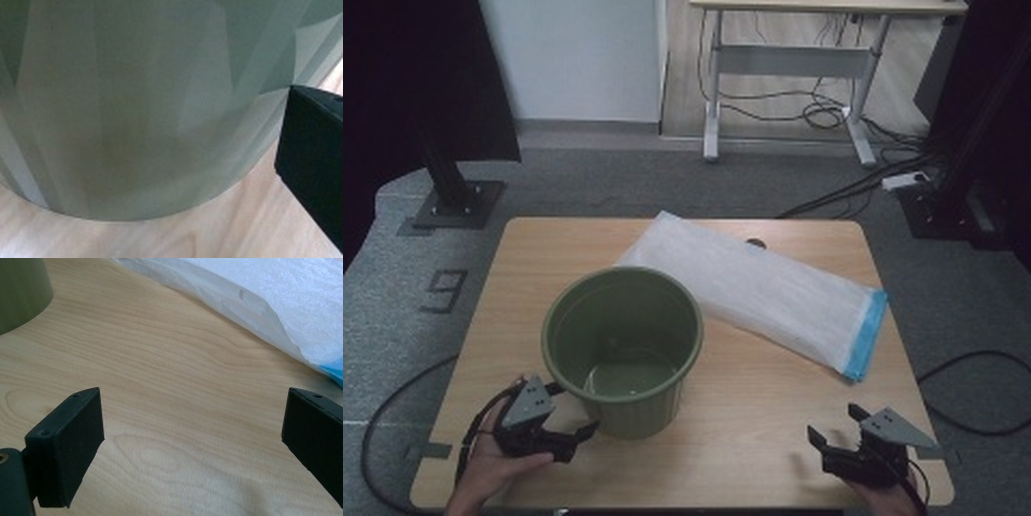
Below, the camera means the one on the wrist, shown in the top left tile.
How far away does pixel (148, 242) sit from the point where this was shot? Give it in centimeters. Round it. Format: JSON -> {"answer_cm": 15}
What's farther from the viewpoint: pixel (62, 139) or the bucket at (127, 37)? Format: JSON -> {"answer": "pixel (62, 139)"}
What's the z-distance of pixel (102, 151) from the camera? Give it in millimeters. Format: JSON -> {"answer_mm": 114}
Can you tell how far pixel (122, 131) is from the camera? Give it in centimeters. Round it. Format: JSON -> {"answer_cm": 11}
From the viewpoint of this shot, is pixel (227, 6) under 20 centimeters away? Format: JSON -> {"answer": true}
